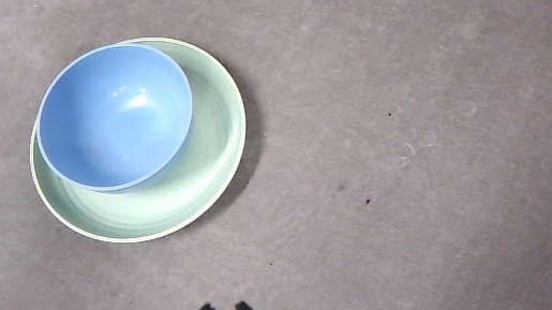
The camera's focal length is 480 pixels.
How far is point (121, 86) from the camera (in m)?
0.46
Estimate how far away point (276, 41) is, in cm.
47.0
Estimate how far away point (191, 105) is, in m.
0.41
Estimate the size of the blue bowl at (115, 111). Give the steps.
Real span ~ 13.0 cm
Opposite edges: (39, 117), (190, 117)
Span in pixels = 190 - 39 = 151 px
